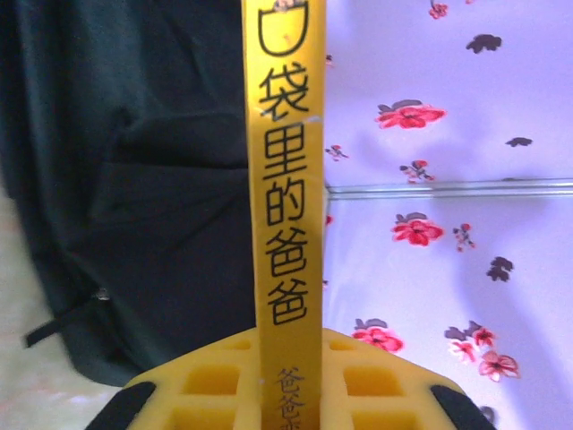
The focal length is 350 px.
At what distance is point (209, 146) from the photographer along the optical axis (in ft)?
0.954

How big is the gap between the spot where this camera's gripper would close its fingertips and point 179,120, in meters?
0.201

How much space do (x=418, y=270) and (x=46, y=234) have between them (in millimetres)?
759

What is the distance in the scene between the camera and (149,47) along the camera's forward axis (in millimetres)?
228

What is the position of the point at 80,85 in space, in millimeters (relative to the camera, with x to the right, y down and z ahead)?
(-133, -83, 224)

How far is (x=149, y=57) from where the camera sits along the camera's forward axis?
0.229 meters

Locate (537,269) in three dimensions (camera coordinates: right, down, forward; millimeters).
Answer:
(528, 114, 732)

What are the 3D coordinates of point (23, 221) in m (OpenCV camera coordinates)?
(-0.178, 0.005, 0.235)

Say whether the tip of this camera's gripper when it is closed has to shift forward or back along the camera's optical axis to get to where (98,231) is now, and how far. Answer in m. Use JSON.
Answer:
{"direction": "forward", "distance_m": 0.153}

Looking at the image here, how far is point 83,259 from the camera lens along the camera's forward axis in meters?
0.242

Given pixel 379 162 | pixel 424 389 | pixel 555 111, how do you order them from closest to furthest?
pixel 424 389 → pixel 555 111 → pixel 379 162

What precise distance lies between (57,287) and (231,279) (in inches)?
6.78

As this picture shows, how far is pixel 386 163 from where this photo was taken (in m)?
0.800

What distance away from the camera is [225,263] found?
38.0 cm

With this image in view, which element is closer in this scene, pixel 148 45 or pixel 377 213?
pixel 148 45

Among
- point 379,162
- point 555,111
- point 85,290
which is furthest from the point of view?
point 379,162

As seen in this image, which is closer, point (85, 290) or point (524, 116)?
point (85, 290)

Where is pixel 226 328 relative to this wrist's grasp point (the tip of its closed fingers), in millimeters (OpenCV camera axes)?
(-64, 89, 271)

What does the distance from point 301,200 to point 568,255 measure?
891mm

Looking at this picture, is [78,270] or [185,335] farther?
[185,335]

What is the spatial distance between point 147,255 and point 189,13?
19.0cm

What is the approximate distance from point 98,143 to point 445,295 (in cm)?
76.3

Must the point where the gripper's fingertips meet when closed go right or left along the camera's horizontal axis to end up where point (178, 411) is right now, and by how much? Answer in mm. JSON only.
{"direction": "left", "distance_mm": 19}

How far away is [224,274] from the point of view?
37.5cm

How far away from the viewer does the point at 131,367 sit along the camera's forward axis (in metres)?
0.280

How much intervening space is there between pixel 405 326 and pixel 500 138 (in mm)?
439

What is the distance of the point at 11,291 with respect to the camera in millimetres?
237
